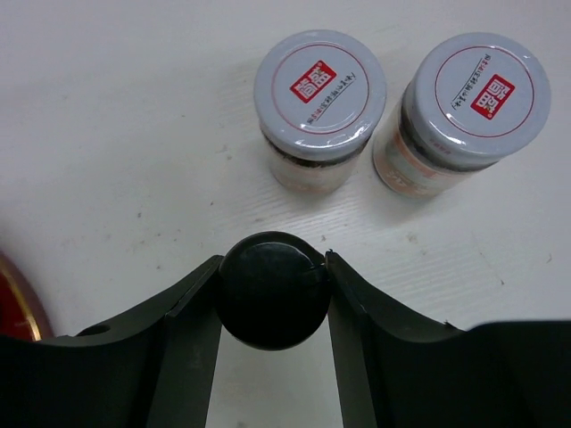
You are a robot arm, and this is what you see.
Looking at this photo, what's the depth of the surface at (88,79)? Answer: 26.8 centimeters or so.
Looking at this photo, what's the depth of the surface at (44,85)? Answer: 26.8 centimeters or so.
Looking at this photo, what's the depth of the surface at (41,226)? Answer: 25.1 centimeters or so.
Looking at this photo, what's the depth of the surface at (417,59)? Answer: 26.3 centimeters or so.
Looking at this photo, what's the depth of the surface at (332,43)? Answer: 16.3 centimeters or so.
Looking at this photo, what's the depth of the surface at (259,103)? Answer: 16.1 centimeters or so.
